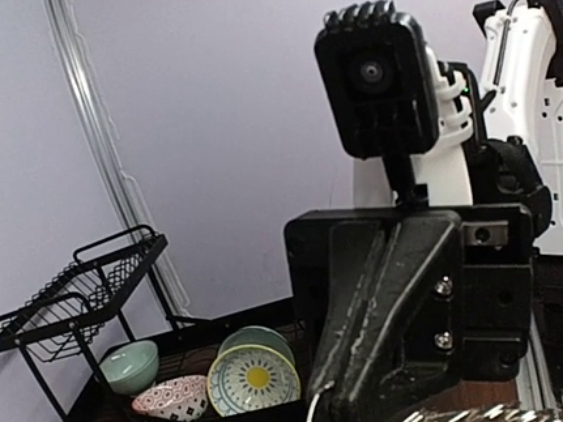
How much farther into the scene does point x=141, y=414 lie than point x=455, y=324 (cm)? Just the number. 37.2
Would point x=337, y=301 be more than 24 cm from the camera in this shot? no
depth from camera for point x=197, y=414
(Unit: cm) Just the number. 53.2
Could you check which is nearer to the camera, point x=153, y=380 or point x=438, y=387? point x=438, y=387
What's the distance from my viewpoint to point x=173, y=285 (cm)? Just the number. 96.7
